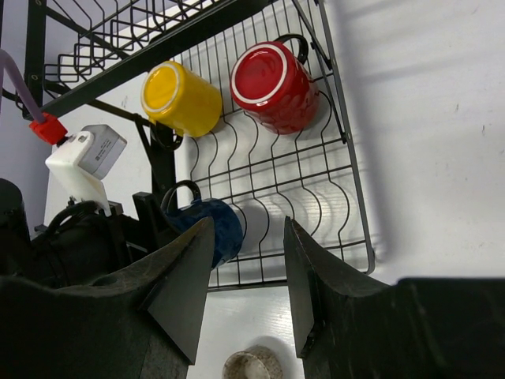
**Say the depth of the rack at <302, 175>. I need it in millimetres.**
416 millimetres

**i wonder if the yellow mug at <179, 99> is wider than 120 millimetres**
no

**Please tell me how long the yellow mug at <179, 99> is. I need it in millimetres.**
116 millimetres

